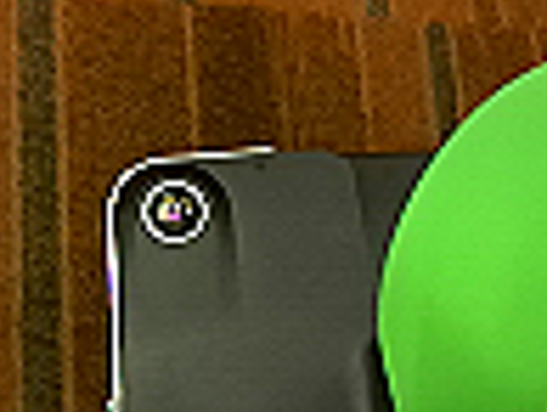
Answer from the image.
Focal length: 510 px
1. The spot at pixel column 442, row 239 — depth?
4.6 in
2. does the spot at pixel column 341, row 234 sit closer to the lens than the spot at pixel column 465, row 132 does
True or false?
false
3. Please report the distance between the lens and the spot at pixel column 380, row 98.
33.1 in
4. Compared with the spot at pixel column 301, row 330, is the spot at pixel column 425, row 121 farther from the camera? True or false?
true
